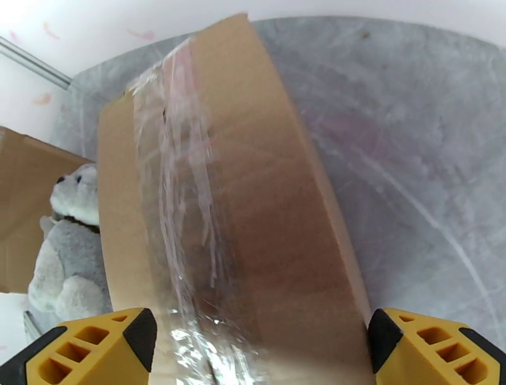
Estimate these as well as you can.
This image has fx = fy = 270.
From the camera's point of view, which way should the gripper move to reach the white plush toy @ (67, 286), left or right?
left
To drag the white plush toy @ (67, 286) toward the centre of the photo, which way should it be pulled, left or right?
right
